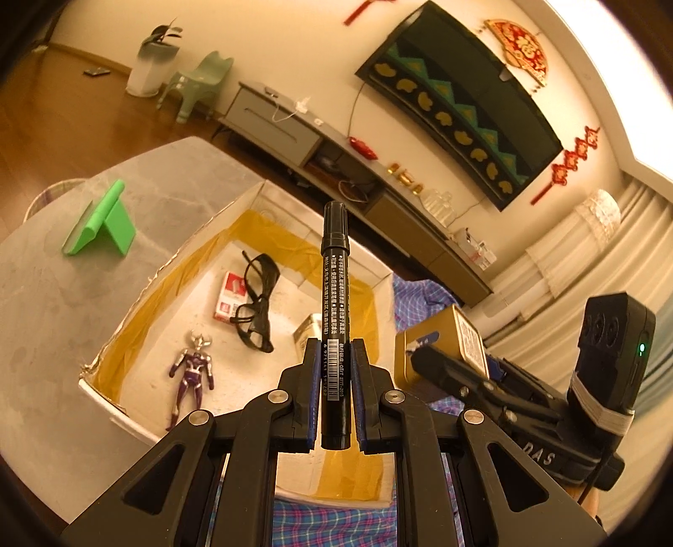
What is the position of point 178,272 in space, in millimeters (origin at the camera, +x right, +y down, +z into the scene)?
(-134, -5, 199)

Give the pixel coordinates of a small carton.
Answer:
(306, 333)

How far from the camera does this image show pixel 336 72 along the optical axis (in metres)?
1.326

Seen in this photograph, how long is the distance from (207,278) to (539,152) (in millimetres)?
2121

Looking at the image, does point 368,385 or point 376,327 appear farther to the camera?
point 376,327

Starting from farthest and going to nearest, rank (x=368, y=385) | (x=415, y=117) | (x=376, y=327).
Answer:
(x=415, y=117) > (x=376, y=327) > (x=368, y=385)

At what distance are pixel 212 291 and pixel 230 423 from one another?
0.267m

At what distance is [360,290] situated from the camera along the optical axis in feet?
1.302

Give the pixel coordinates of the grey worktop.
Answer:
(42, 320)

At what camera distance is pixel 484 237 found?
6.216 feet

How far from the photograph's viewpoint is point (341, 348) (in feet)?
0.380

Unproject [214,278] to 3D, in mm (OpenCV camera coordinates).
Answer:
(-157, 0, 320)

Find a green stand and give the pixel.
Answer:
(105, 219)

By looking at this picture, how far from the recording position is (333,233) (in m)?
0.141

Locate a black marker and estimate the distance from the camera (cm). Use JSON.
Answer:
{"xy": [334, 295], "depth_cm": 12.7}

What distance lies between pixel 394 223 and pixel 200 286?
56.60 inches

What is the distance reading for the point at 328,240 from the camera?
139mm

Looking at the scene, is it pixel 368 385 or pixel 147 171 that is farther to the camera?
pixel 147 171

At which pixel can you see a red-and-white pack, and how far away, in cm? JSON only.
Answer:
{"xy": [229, 295], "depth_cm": 30.3}

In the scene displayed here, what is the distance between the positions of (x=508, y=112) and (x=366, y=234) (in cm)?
139.2

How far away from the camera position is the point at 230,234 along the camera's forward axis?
1.089 ft

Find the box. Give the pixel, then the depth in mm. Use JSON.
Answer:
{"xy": [155, 336], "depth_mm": 212}

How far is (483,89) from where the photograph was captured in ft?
3.698
